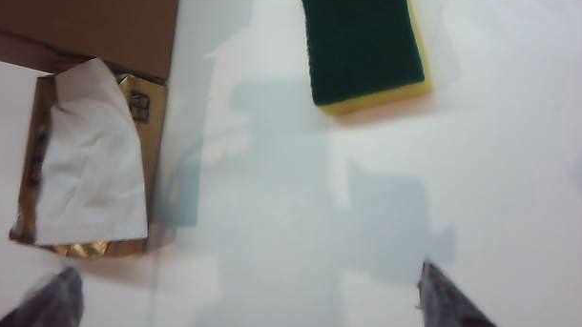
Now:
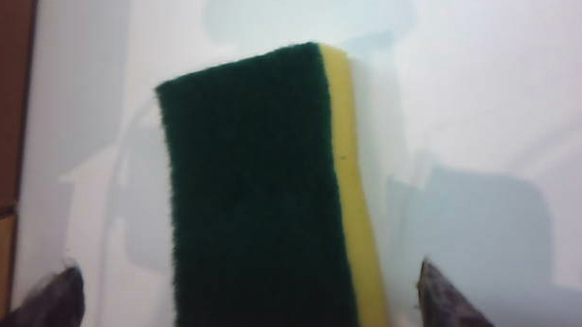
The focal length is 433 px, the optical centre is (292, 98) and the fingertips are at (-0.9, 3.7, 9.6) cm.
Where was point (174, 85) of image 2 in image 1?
out of view
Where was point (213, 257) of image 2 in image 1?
[334, 50]
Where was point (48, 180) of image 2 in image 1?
[194, 60]
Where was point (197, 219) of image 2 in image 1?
[323, 33]
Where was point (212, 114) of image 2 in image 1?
out of view
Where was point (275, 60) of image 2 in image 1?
out of view
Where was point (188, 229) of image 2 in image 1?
[317, 38]
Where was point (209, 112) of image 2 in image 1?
out of view
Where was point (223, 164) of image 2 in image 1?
[337, 0]
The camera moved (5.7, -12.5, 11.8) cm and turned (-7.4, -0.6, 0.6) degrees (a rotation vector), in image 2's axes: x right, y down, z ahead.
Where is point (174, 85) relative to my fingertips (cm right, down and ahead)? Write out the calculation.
Match in image 1: out of view, so can't triangulate
Depth by eye ~ 16.7 cm
Right of the camera = (x - centre x) * depth / focal length = (174 - 292) * 16.7 / 433 = -4.6 cm
Down from the camera = (y - centre y) * depth / focal length = (85 - 98) * 16.7 / 433 = -0.5 cm
Offset = (right, down, depth) - fingertips = (-4.6, -0.5, 16.7) - (-0.9, 3.7, 9.6) = (-3.7, -4.2, 7.1) cm
Would the fingertips close on that exact spot? no
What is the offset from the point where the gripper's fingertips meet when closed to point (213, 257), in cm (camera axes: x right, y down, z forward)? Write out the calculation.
Match in image 1: (334, 50)
Lens distortion: small
With the camera's turn undone = (334, 50) rotated by (7.4, 0.6, -0.6) degrees = (339, -8)
Parallax in y = -8 - 257 = -265 px
Pixels from centre = -8 - 98 = -106 px
Depth = (focal length * move down - pixels from centre * move ahead) / parallax = (433 * (-12.5) - (-106) * 11.8) / (-265) = (-5412.5 - (-1250.8)) / (-265) = -4161.7 / (-265) = 15.7 cm
Right of the camera = (x - centre x) * depth / focal length = (213 - 292) * 15.7 / 433 = -2.9 cm
Down from the camera = (y - centre y) * depth / focal length = (257 - 98) * 15.7 / 433 = 5.8 cm
Offset = (right, down, depth) - fingertips = (-2.9, 5.8, 15.7) - (-0.9, 3.7, 9.6) = (-2.0, 2.1, 6.1) cm
Would the fingertips close on that exact spot? no
